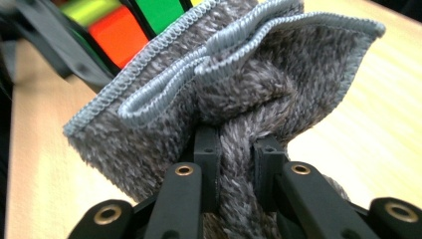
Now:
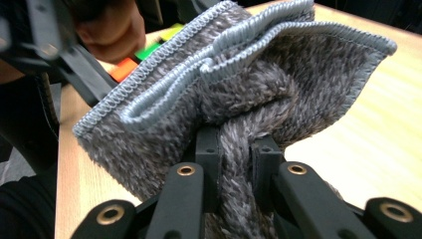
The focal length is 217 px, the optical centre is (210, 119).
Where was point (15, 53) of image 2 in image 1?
out of view
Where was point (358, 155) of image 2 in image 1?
[342, 133]
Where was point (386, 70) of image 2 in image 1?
[374, 49]
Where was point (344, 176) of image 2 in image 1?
[327, 154]
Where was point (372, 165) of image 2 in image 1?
[354, 144]
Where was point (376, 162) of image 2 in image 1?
[358, 141]
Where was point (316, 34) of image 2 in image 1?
moved
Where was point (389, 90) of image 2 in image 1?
[375, 69]
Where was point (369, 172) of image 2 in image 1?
[351, 150]
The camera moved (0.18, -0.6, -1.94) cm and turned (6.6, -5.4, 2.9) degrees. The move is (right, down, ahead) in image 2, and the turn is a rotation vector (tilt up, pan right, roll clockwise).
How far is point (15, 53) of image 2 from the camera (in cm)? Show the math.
Match in image 1: out of view, so can't triangulate
Depth: about 9.5 cm
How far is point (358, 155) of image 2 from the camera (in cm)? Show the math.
Match in image 1: (342, 133)
Lens distortion: small
Without the rotation = (342, 133) rotated by (-6.6, 5.4, -2.9) degrees = (375, 152)
Shift in x = 375 - 358 = 17 px
Pixels from centre = 375 - 210 = 165 px
Depth = (focal length * move right - pixels from centre * move ahead) / shift = (217 * 0.18 - 165 * (-1.94)) / 17 = (39.06 - (-320.1)) / 17 = 359.16 / 17 = 21.1 cm
